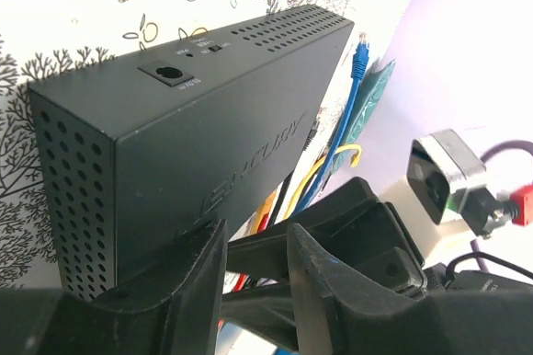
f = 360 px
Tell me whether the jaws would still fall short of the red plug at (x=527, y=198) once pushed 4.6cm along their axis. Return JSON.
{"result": false}
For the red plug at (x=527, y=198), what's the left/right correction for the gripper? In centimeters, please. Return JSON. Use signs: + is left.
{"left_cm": -13.8}
